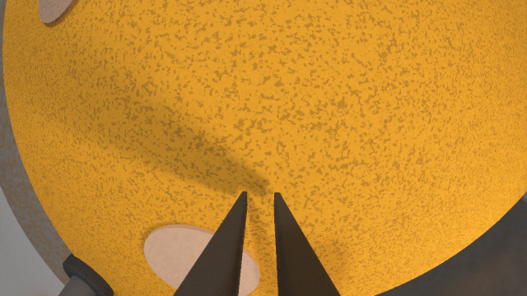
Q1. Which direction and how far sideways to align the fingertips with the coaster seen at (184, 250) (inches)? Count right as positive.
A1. -2.3

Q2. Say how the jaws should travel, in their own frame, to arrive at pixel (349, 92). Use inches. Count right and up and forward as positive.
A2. (1.8, 2.3, 0.2)

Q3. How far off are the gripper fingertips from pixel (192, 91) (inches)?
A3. 2.7

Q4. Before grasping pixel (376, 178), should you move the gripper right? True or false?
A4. True

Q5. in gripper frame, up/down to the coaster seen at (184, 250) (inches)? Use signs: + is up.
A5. -2.1

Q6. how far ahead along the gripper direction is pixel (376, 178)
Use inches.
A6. 0.2

